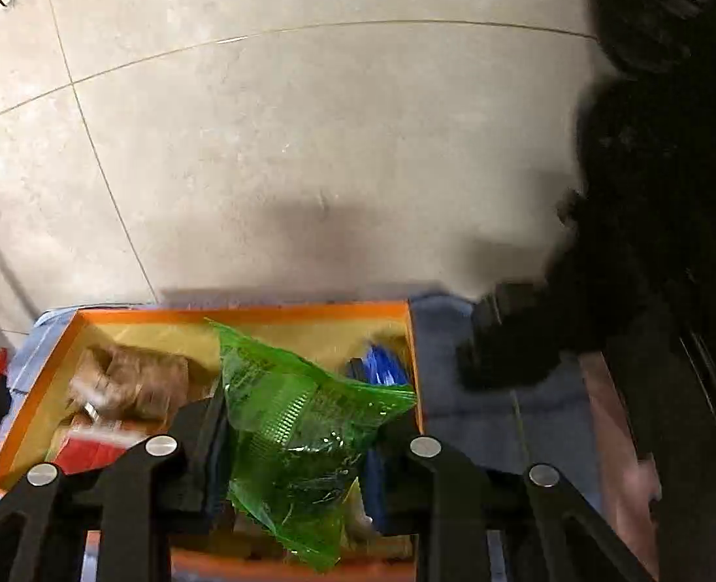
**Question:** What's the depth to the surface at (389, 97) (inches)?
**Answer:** 11.5 in.

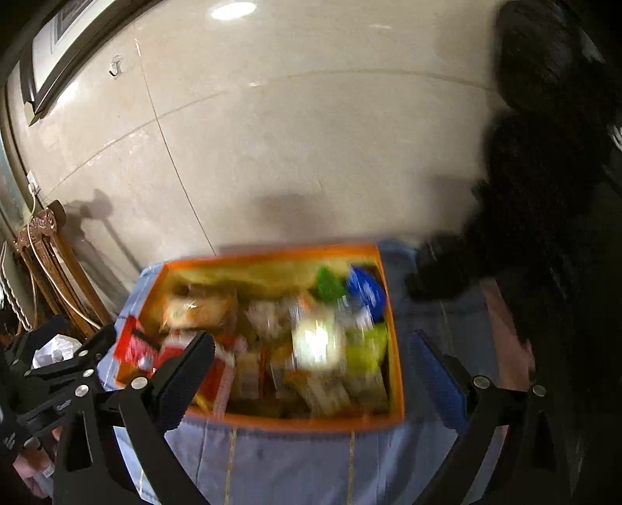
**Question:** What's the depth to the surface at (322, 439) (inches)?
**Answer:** 9.4 in.

